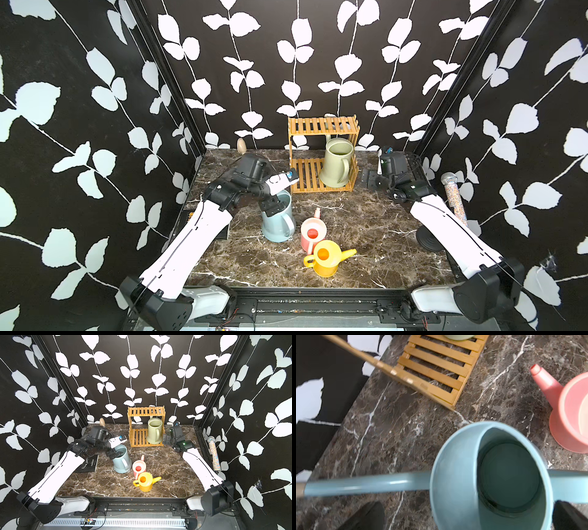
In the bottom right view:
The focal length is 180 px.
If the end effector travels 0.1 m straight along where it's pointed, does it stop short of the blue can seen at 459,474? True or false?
false

